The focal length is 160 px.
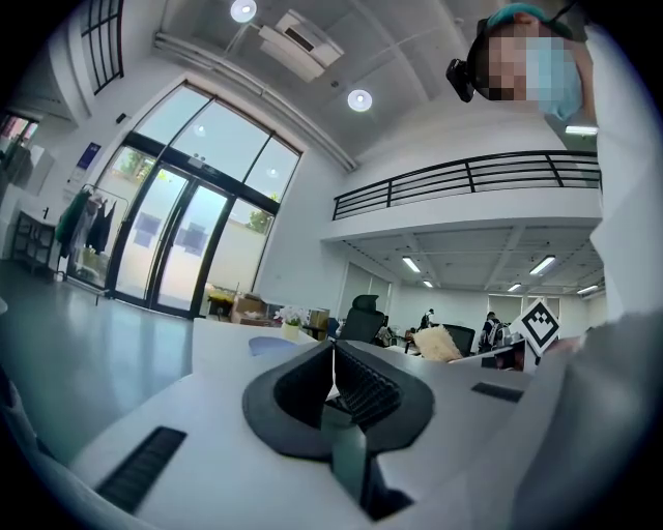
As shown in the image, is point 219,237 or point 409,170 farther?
point 409,170

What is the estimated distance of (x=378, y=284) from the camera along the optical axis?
570.1 cm

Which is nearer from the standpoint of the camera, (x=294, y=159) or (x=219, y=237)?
(x=219, y=237)

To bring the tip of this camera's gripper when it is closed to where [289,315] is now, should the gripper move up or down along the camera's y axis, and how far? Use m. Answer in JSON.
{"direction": "down", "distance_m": 0.248}

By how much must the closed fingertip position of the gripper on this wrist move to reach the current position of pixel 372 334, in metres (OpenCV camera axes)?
(0.313, 0.509, 1.049)

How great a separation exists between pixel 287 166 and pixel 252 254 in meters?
2.380

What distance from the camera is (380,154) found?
358.5cm

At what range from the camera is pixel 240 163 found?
2.664 m

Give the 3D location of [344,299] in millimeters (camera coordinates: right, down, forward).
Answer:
(357, 1020, 4412)

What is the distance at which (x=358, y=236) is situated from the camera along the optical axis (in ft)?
10.350

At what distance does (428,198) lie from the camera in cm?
243.0

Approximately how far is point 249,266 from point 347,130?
14.853ft

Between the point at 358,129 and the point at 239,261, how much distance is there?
15.196 ft

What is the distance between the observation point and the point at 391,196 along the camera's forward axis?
9.529 feet

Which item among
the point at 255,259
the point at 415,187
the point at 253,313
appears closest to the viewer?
the point at 253,313

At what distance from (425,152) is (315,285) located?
3.887 meters

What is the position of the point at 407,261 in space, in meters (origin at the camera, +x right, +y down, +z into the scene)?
(1.852, -0.072, 3.610)

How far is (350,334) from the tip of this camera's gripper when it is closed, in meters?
1.396

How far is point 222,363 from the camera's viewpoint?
15.69 inches

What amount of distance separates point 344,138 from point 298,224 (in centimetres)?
318.1

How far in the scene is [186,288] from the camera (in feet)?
6.858

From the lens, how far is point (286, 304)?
106.07 inches

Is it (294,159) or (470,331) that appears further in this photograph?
(294,159)

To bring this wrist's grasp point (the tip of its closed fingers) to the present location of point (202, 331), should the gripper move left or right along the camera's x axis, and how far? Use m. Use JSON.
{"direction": "left", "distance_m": 0.590}

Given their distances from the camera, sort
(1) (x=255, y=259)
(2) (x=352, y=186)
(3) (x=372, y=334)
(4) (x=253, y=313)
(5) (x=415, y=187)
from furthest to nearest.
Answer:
(2) (x=352, y=186), (1) (x=255, y=259), (5) (x=415, y=187), (4) (x=253, y=313), (3) (x=372, y=334)

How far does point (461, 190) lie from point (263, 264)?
3.765m

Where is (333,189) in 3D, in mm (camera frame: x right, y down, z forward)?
(29, -2070, 4096)
